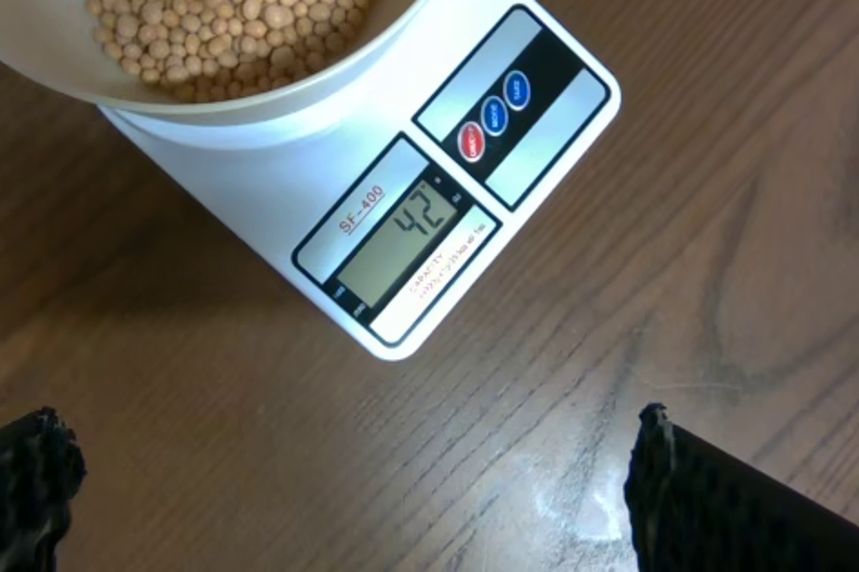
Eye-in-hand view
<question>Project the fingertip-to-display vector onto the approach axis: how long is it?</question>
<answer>0.148 metres</answer>
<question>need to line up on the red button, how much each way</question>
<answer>0.045 metres right / 0.007 metres up</answer>
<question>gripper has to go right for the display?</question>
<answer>Yes</answer>
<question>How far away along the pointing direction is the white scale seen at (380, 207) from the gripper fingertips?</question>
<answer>0.149 metres</answer>
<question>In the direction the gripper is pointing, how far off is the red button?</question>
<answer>0.167 metres</answer>
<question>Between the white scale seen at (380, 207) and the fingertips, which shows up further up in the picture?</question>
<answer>The white scale seen at (380, 207)</answer>
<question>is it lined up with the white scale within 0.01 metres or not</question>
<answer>No</answer>
